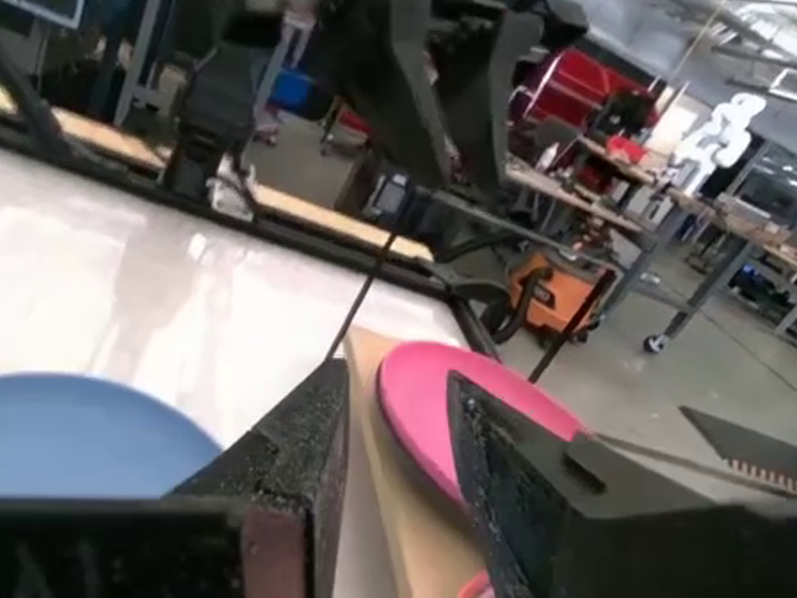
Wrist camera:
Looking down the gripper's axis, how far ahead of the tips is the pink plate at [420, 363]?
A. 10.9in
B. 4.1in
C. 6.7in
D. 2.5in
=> A
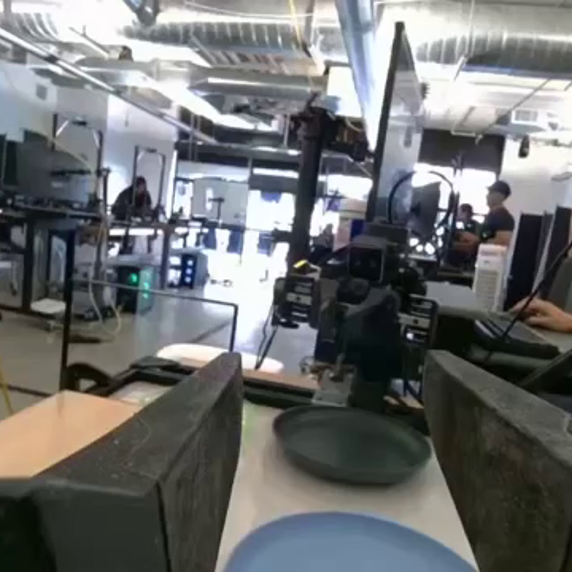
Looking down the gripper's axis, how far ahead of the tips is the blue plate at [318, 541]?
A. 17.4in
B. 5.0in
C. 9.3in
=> C
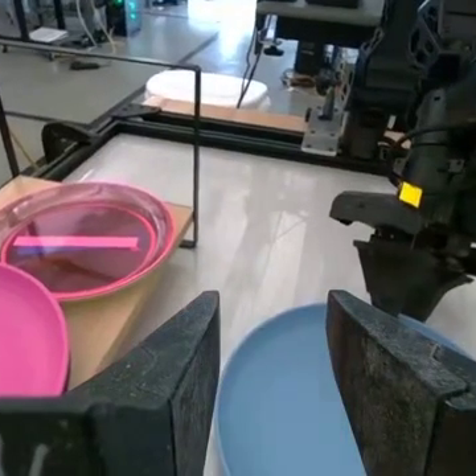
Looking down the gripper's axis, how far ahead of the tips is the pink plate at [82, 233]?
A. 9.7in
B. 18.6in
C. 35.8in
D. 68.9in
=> A
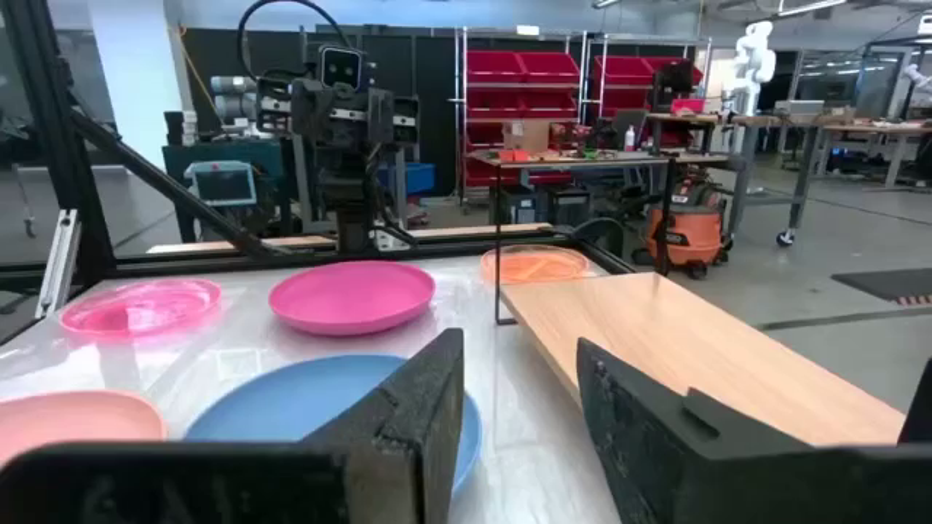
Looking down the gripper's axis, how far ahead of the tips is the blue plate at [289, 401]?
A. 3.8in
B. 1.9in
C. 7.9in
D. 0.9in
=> C
